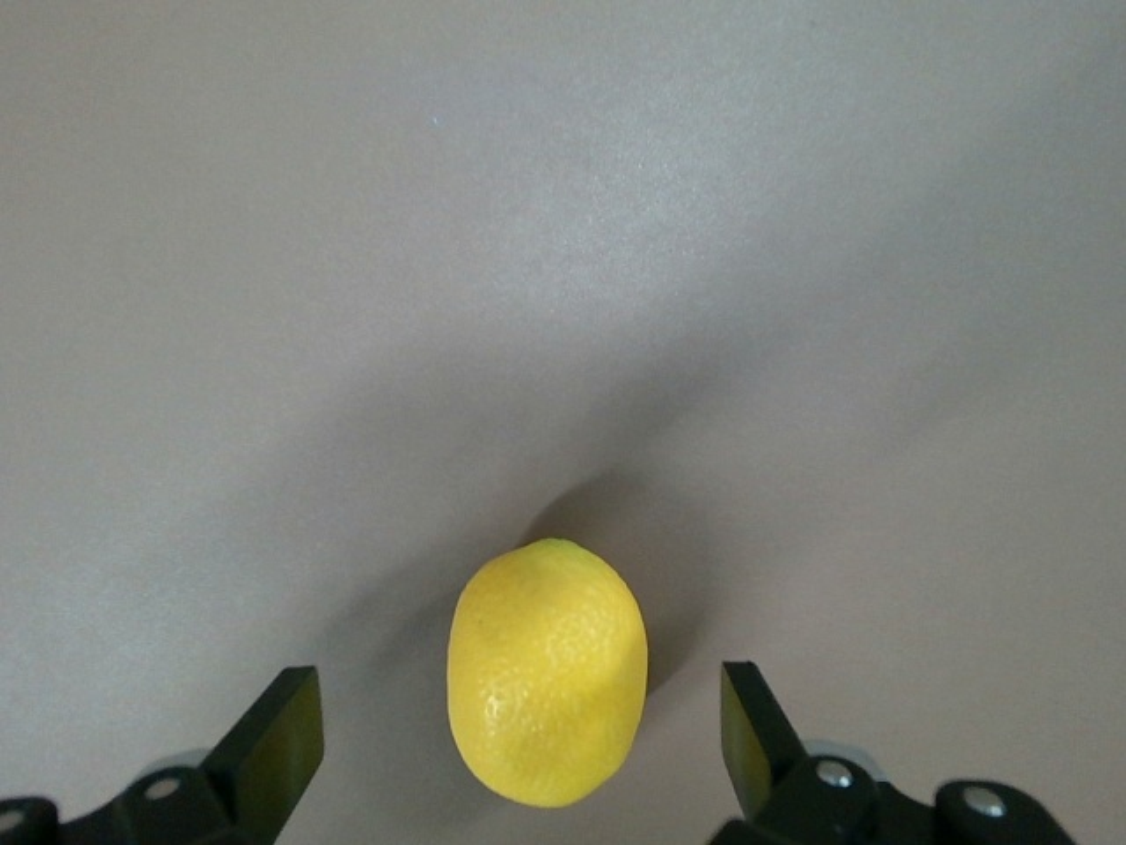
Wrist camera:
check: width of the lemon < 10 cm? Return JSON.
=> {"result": true}
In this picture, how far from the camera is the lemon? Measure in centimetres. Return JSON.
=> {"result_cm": 19.1}
